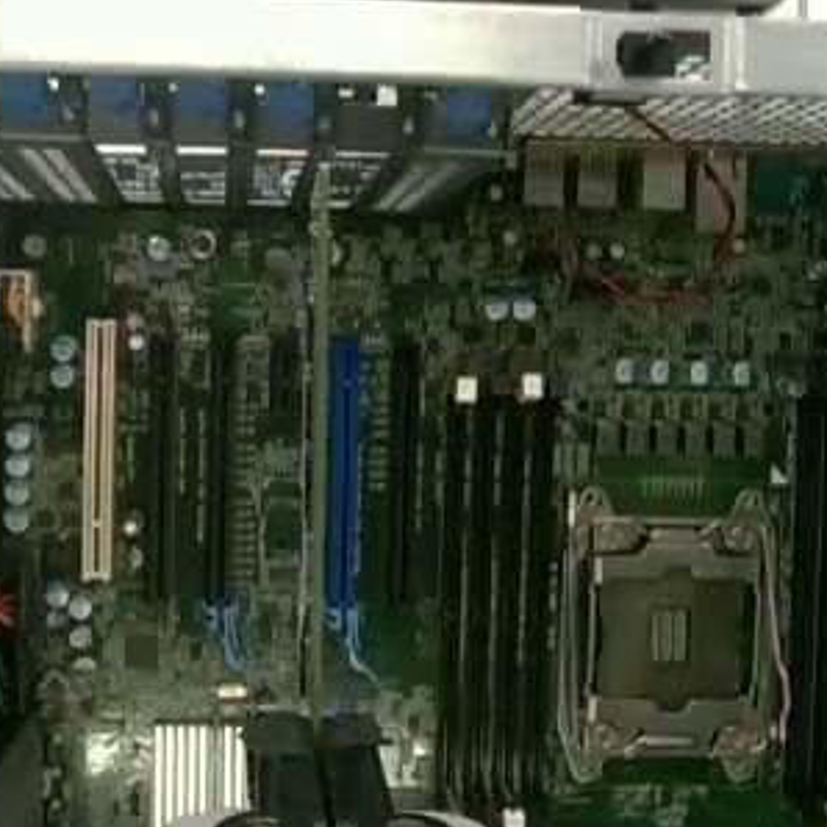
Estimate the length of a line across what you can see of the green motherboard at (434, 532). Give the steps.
Actual size ≈ 27.8 cm
Opposite edges: (3, 520), (805, 543)
Size in the image = √((805 − 3)² + (543 − 520)²) = 802 px
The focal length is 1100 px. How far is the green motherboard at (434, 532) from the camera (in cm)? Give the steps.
Depth = focal length × actual size / size in the image = 1100 × 27.8 / 802 = 38.1 cm
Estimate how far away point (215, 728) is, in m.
0.370
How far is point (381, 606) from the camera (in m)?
0.377
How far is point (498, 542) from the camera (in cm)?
37.6
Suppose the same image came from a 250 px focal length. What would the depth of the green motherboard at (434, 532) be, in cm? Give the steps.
Depth = focal length × actual size / size in the image = 250 × 27.8 / 802 = 8.7 cm
